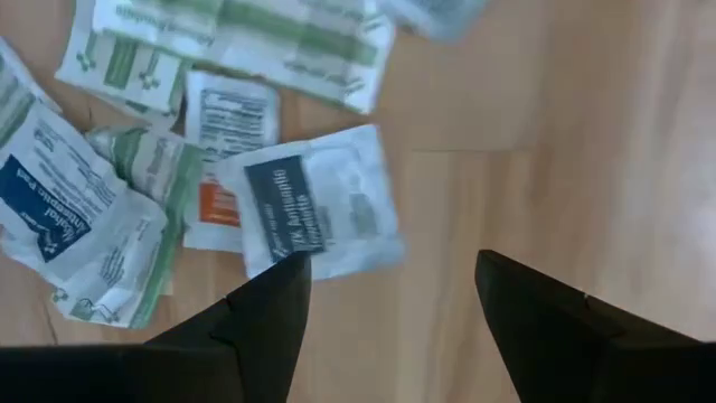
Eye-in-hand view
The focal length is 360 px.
how far is the packet located at (x=309, y=185) in front of gripper along the direction its pointing
I need it in centimetres. Reply in plain English.
Roughly 2.5 cm.
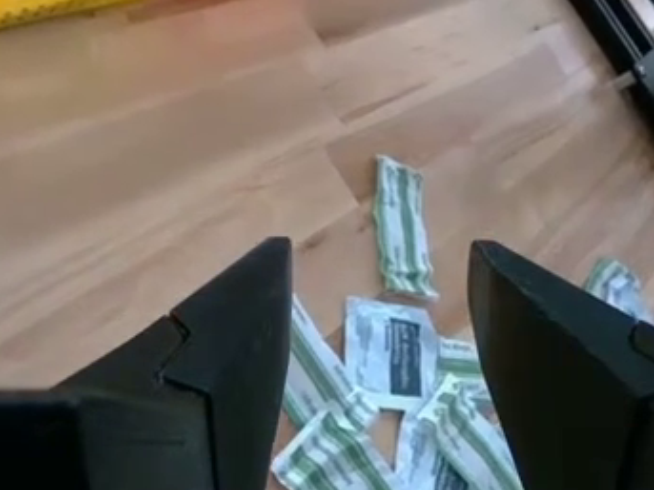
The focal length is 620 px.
how far is the white-and-green bandage packet located at (x=405, y=264) in front of gripper along the direction its pointing
I need it in centimetres. Reply in plain English.
Roughly 20.4 cm.
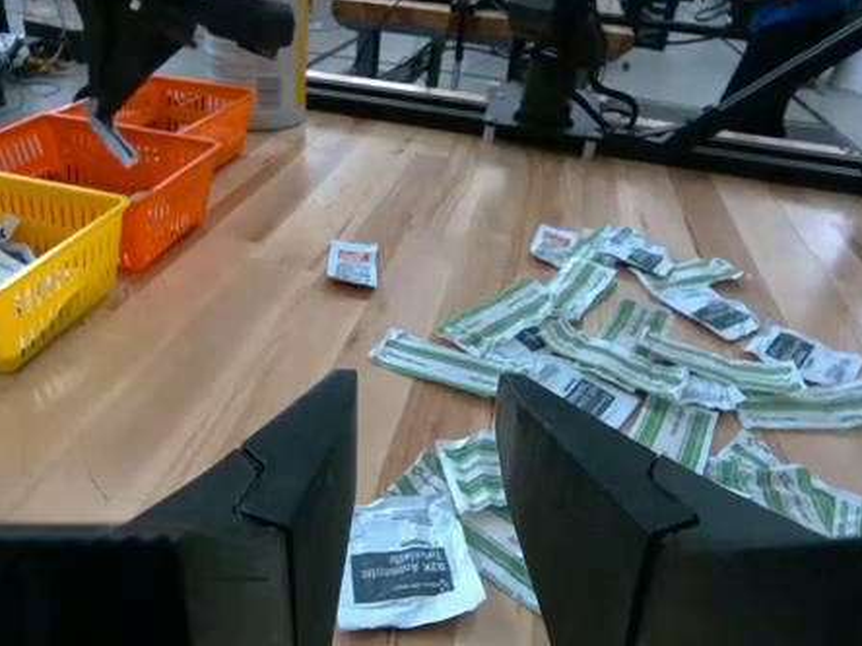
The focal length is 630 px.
how far is the small packet located at (x=829, y=365) in front of gripper along the direction its pointing
I need it in centimetres. Reply in plain English.
Roughly 23.9 cm.
